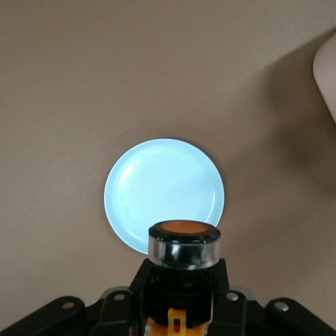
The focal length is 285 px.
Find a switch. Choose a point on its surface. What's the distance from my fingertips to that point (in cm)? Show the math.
Where the fingertips would meet: pixel (182, 284), depth ≈ 16.4 cm
Switch: pixel (183, 244), depth ≈ 12.7 cm
Forward = object depth - fingertip depth = 12.7 - 16.4 = -3.7 cm
Right of the fingertips ≈ 0.3 cm
Down from the fingertips ≈ -3.2 cm
Total distance = sqrt(forward^2 + right^2 + down^2) = sqrt((-3.7)^2 + 0.3^2 + (-3.2)^2) = 4.9 cm
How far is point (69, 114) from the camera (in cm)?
42.7
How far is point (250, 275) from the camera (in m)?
0.489
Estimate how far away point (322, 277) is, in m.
0.505
